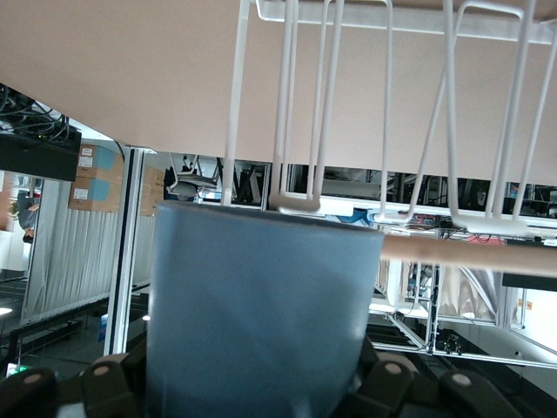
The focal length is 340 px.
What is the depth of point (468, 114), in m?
0.432
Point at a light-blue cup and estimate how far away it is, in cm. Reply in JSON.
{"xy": [259, 300], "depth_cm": 9.0}
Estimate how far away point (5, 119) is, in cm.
55.8
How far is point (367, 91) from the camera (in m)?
0.396
